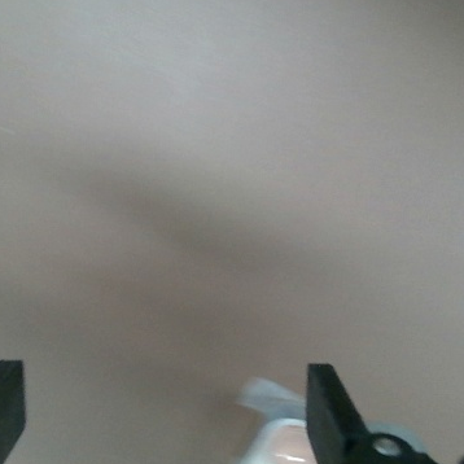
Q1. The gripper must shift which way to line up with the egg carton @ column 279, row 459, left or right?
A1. Right.

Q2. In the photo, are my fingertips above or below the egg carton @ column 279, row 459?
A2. Above.

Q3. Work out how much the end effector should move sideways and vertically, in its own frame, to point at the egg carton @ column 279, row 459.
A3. Right: 0.079 meters, down: 0.196 meters.

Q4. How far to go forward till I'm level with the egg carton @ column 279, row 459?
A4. 0.249 meters.

